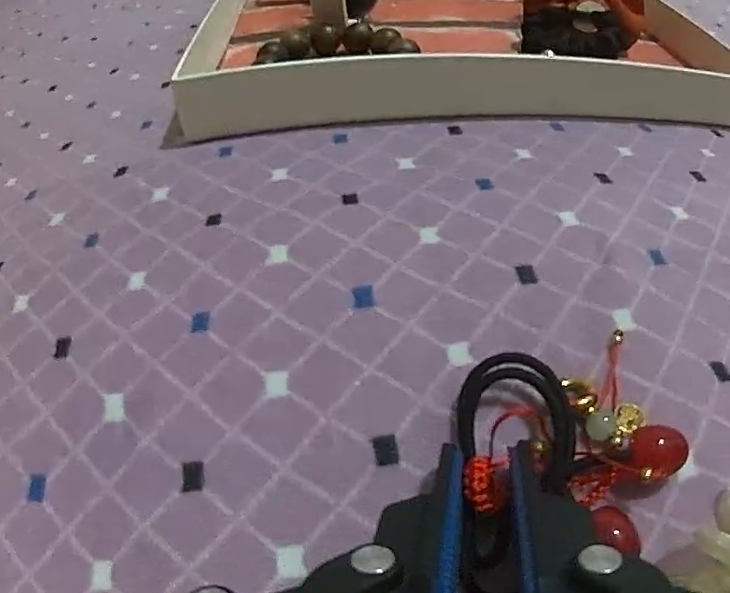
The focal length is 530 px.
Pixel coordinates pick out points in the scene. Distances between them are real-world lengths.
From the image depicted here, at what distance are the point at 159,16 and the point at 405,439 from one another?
1.463ft

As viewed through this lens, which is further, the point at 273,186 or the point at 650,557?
the point at 273,186

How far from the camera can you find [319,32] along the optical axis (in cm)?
29.3

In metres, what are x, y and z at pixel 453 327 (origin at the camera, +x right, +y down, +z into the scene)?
(0.026, 0.009, 0.158)

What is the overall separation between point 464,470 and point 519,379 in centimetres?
3.3

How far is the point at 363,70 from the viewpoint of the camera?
227 millimetres

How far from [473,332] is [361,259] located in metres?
0.047

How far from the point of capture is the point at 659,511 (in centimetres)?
11.2

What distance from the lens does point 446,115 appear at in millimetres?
247

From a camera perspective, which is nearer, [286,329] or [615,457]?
[615,457]

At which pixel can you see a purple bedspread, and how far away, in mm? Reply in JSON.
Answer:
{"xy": [220, 287], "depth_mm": 176}

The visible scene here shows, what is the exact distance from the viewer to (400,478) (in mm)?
128

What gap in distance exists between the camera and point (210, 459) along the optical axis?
13.5 cm

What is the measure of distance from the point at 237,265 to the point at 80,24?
46.1 centimetres

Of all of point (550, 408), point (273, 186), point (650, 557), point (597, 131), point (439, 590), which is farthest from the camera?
point (597, 131)

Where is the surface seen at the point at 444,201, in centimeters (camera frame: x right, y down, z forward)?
(2.9, -3.6, 19.9)

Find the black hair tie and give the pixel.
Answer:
(506, 376)

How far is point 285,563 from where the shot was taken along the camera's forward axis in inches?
4.55

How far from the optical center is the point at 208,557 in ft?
0.385
